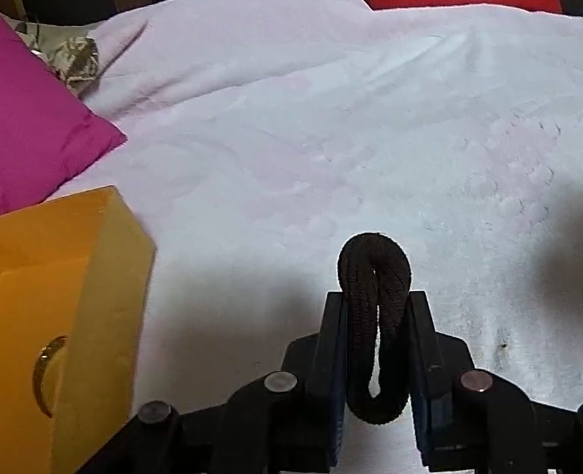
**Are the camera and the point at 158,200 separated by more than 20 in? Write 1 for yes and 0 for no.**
0

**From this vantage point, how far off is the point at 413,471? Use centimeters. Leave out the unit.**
16.6

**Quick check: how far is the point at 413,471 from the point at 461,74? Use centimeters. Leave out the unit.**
39.1

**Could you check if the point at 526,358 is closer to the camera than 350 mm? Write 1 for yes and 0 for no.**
1

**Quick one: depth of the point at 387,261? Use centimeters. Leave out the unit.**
11.9

